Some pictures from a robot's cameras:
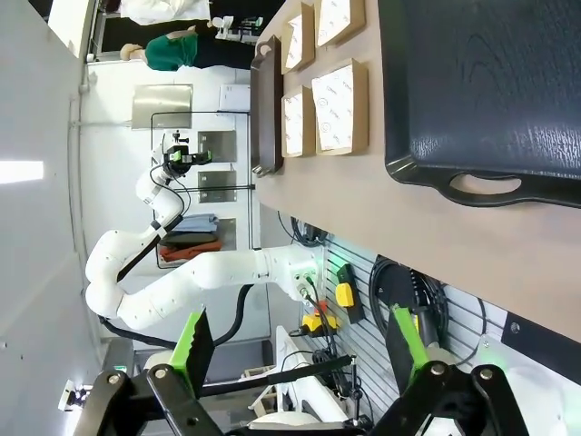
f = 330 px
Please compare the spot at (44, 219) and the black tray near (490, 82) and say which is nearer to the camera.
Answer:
When the spot at (44, 219) and the black tray near (490, 82) are compared by distance to the camera, the closer is the black tray near (490, 82).
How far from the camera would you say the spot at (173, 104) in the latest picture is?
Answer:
The distance between the lens and the spot at (173, 104) in the latest picture is 398.8cm.
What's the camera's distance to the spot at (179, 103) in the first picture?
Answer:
The range from the camera to the spot at (179, 103) in the first picture is 400.2cm.
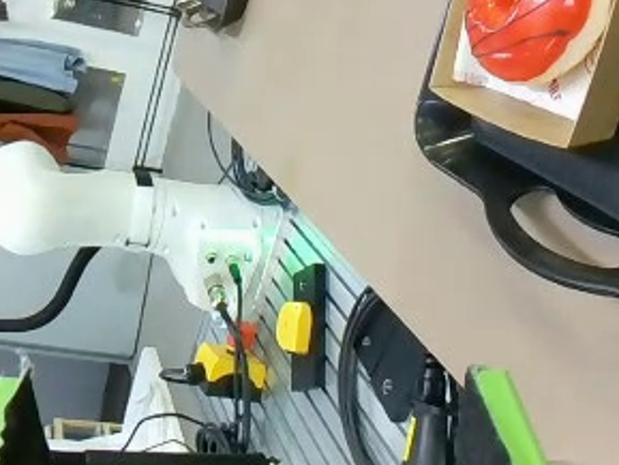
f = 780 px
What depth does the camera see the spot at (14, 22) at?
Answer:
In camera coordinates, the spot at (14, 22) has a depth of 417.0cm.
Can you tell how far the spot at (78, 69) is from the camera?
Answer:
Measured from the camera, the spot at (78, 69) is 433.6cm away.
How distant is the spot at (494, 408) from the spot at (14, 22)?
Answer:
The vector from the spot at (14, 22) to the spot at (494, 408) has a length of 457.6cm.
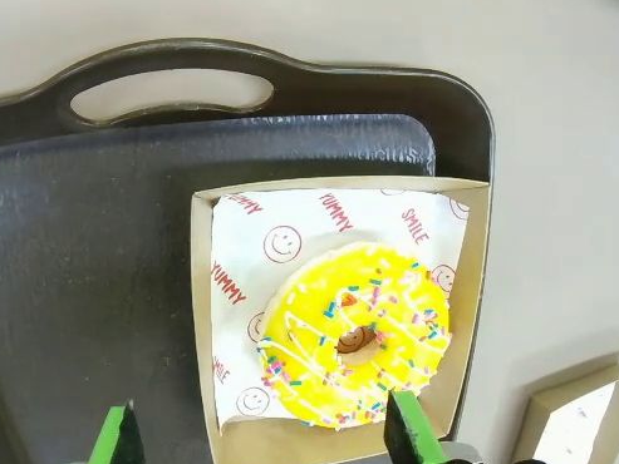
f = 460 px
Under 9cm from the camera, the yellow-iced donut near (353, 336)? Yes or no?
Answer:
No
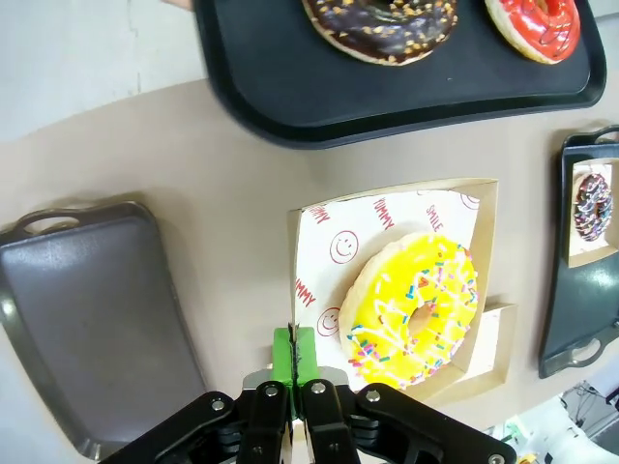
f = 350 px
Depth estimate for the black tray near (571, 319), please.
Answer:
The distance from the camera to the black tray near (571, 319) is 45.2cm.
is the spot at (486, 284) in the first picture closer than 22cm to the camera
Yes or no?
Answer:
No
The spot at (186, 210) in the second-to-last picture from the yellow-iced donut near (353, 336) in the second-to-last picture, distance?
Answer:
The spot at (186, 210) in the second-to-last picture and the yellow-iced donut near (353, 336) in the second-to-last picture sit about 9.8cm from each other.
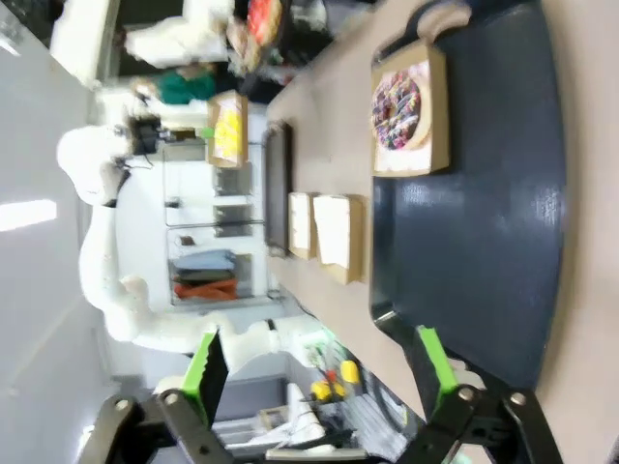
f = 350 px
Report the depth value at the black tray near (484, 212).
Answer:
By my estimate, the black tray near (484, 212) is 30.8cm from the camera.
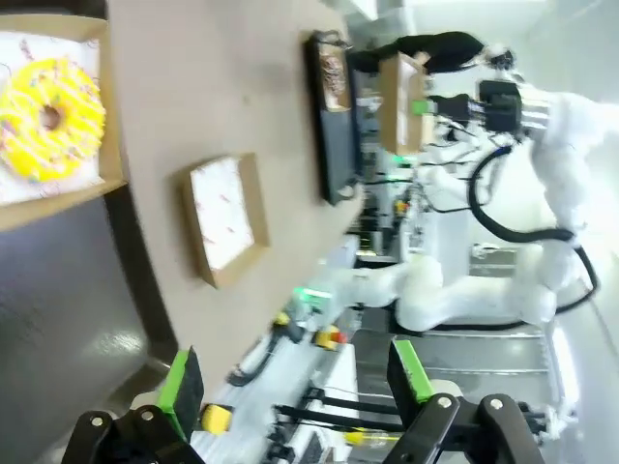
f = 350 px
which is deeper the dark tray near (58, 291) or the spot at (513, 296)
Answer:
For the dark tray near (58, 291) versus the spot at (513, 296), the deeper object is the spot at (513, 296).
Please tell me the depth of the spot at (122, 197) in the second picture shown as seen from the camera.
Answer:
The camera is separated from the spot at (122, 197) in the second picture shown by 104.2cm.
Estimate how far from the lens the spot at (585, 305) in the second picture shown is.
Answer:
The spot at (585, 305) in the second picture shown sits 35.1cm from the camera.
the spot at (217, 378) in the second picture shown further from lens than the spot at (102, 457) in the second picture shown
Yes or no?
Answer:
Yes
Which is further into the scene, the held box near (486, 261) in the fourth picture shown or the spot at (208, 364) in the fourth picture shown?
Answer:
Depth comparison of the held box near (486, 261) in the fourth picture shown and the spot at (208, 364) in the fourth picture shown: the farther is the spot at (208, 364) in the fourth picture shown.
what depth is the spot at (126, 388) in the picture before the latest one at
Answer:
Measured from the camera, the spot at (126, 388) in the picture before the latest one is 424.7cm away.
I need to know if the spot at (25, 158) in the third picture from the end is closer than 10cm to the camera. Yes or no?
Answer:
No
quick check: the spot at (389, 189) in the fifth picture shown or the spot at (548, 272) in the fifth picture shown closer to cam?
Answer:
Of the spot at (548, 272) in the fifth picture shown and the spot at (389, 189) in the fifth picture shown, the one nearer the lens is the spot at (548, 272) in the fifth picture shown.
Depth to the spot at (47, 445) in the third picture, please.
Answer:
The spot at (47, 445) in the third picture sits 21.8cm from the camera.
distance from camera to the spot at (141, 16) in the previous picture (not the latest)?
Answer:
The spot at (141, 16) in the previous picture (not the latest) sits 359.8cm from the camera.
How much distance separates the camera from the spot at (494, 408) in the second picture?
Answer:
The camera is separated from the spot at (494, 408) in the second picture by 12.4cm.
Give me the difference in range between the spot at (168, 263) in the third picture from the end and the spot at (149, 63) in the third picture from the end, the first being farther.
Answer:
The distance from the camera to the spot at (168, 263) in the third picture from the end minus the distance to the spot at (149, 63) in the third picture from the end comes out to 5.9cm.
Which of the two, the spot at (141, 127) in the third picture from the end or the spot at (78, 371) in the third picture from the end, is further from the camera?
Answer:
When the spot at (141, 127) in the third picture from the end and the spot at (78, 371) in the third picture from the end are compared by camera distance, the farther is the spot at (78, 371) in the third picture from the end.
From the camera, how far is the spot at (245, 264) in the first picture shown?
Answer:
The spot at (245, 264) in the first picture shown appears at a camera distance of 96.5cm.
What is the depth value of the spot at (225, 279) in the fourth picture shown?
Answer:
The distance between the lens and the spot at (225, 279) in the fourth picture shown is 37.3cm.
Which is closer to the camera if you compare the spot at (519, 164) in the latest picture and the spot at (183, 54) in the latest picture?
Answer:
Between the spot at (519, 164) in the latest picture and the spot at (183, 54) in the latest picture, the one more in the foreground is the spot at (183, 54) in the latest picture.
